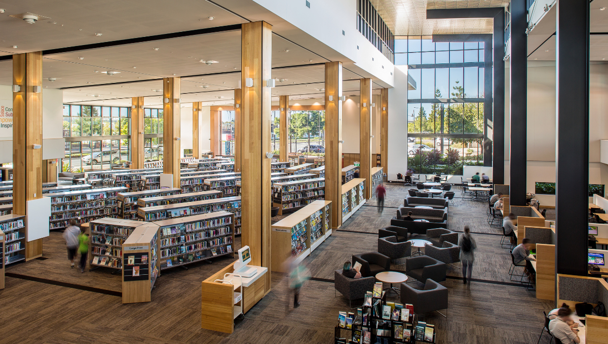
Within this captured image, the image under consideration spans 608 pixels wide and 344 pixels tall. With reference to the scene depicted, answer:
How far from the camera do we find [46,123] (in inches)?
774

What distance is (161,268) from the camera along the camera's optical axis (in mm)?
9367

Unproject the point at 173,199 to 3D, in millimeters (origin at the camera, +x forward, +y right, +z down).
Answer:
(12914, -4310, 895)

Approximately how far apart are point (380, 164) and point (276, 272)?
18.5 meters

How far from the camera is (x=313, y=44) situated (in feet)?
35.0

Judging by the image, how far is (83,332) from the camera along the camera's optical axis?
21.6 feet

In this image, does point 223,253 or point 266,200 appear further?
point 223,253

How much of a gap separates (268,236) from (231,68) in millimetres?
8622

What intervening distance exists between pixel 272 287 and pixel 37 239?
6.81 meters

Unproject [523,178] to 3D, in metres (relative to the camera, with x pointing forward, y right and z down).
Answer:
(13.52, 7.59, 0.24)

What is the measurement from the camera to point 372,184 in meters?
20.5

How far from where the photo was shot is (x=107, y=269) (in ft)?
31.7

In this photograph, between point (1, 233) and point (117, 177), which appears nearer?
point (1, 233)

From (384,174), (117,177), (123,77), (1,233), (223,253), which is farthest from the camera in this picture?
(384,174)

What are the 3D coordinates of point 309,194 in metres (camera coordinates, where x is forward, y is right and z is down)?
(17.11, 0.23, 0.96)

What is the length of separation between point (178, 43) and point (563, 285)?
33.1ft

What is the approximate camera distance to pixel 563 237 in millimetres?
7242

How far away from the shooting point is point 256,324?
22.6 ft

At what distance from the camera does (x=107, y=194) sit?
1498 centimetres

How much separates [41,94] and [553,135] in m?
20.2

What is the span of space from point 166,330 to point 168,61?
29.6 feet

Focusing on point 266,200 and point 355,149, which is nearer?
point 266,200

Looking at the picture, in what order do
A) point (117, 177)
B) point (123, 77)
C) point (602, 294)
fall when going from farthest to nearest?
point (117, 177) → point (123, 77) → point (602, 294)
